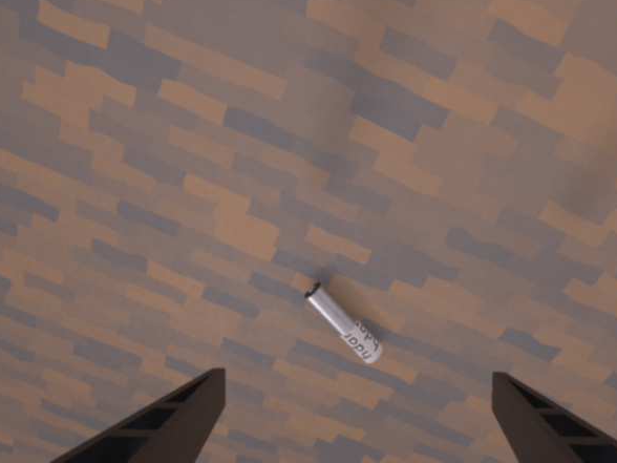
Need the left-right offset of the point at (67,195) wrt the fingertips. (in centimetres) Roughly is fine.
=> 13 cm left
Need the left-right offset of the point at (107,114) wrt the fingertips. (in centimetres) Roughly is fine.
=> 10 cm left
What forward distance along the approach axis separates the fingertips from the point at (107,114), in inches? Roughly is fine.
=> 1 in
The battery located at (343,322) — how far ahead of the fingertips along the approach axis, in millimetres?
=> 39 mm
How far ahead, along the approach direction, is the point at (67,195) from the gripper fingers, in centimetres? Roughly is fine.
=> 4 cm
